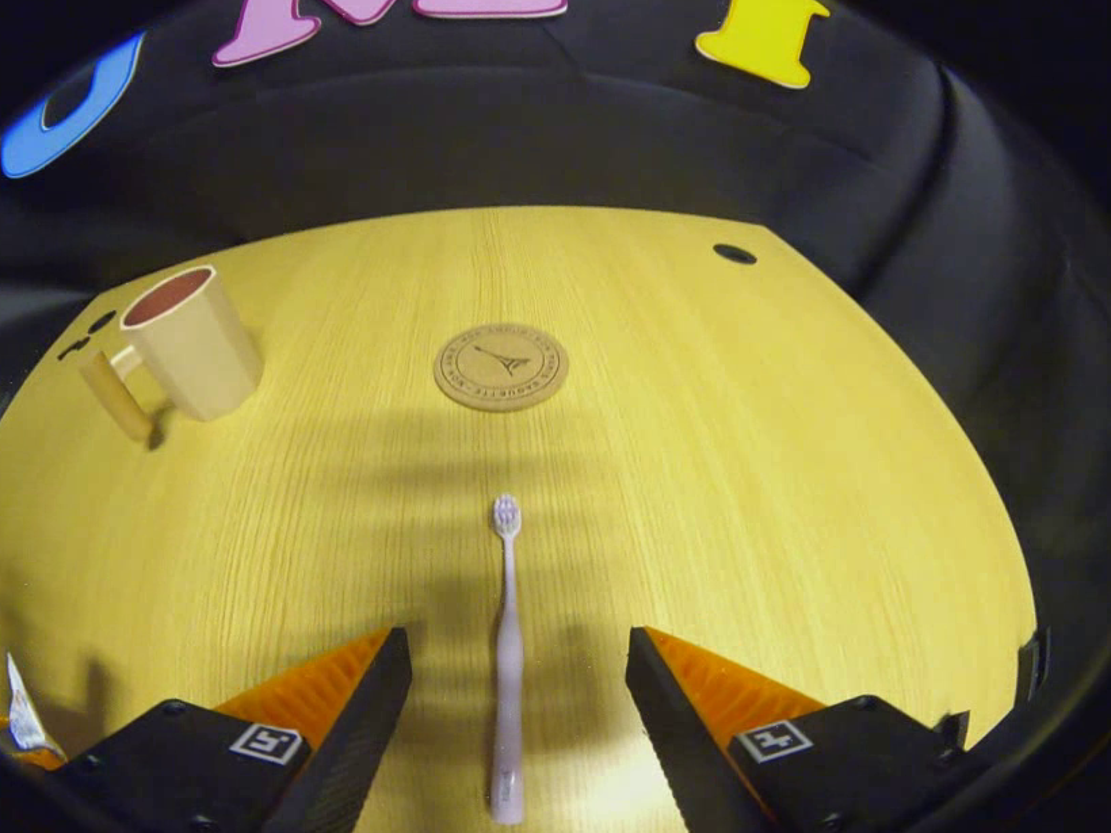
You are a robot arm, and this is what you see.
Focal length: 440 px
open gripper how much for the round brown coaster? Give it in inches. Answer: 3.6 inches
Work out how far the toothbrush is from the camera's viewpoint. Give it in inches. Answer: 7.0 inches
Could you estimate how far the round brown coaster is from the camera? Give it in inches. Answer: 11.9 inches
